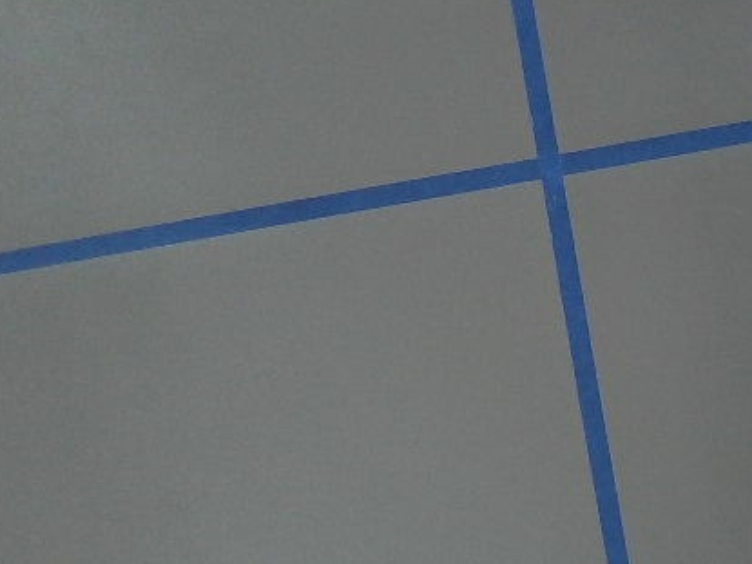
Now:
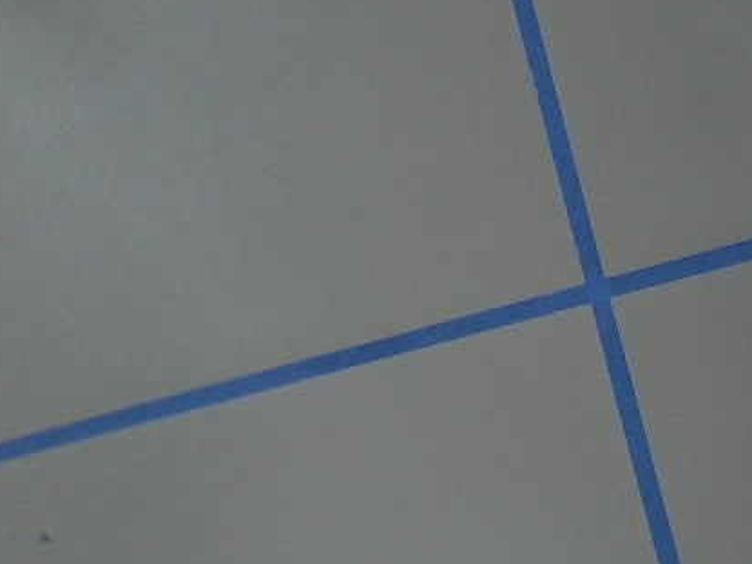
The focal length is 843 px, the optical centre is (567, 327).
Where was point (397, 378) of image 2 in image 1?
[326, 239]
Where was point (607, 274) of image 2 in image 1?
[562, 151]
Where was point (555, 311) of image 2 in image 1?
[503, 182]
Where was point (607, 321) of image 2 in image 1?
[557, 199]
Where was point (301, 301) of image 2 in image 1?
[225, 147]
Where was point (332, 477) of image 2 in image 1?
[247, 341]
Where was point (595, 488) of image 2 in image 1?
[529, 373]
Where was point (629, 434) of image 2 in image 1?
[570, 319]
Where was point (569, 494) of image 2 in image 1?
[502, 377]
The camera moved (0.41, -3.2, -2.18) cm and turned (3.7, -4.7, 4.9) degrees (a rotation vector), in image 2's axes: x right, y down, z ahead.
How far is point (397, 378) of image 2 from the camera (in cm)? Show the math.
Match in image 1: (326, 239)
Lens distortion: small
Corrected for the turn = (326, 239) rotated by (-3.7, 4.7, -4.9) degrees = (396, 312)
Parallax in y = 312 − 378 = -66 px
Pixels from centre = 312 − 327 = -15 px
Depth = (focal length × move down − pixels from centre × move ahead) ÷ parallax = (843 × (-3.2) − (-15) × (-2.18)) ÷ (-66) = (-2697.6 − 32.7) ÷ (-66) = -2730.3 ÷ (-66) = 41.4 cm
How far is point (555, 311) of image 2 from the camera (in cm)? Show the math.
Match in image 1: (503, 182)
Lens distortion: small
Corrected for the turn = (503, 182) rotated by (-3.7, 4.7, -4.9) degrees = (563, 241)
Parallax in y = 241 − 311 = -70 px
Pixels from centre = 241 − 327 = -86 px
Depth = (focal length × move down − pixels from centre × move ahead) ÷ parallax = (843 × (-3.2) − (-86) × (-2.18)) ÷ (-70) = (-2697.6 − 187.48) ÷ (-70) = -2885.08 ÷ (-70) = 41.2 cm
